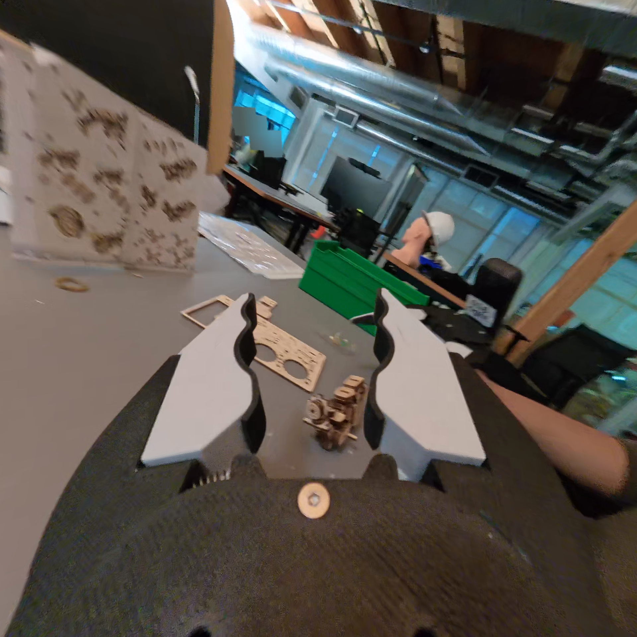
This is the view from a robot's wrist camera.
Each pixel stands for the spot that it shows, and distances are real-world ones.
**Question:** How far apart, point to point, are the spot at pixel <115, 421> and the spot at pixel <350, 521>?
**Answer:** 6.2cm.

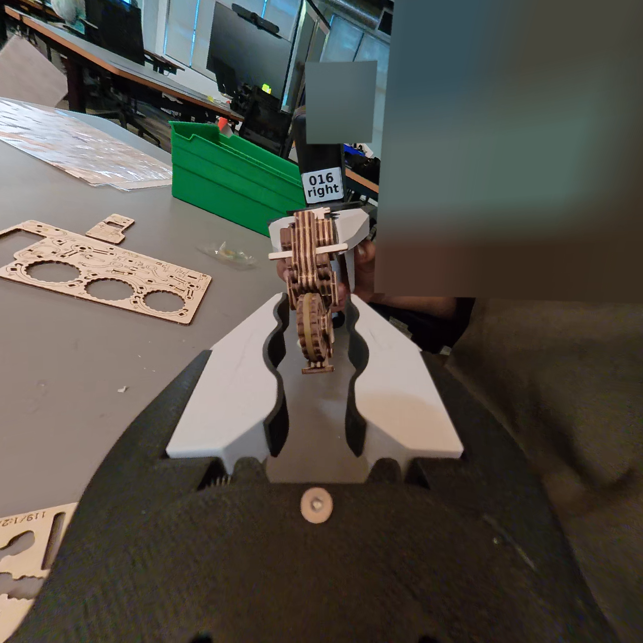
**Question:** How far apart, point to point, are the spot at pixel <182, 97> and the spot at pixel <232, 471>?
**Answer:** 276.2cm.

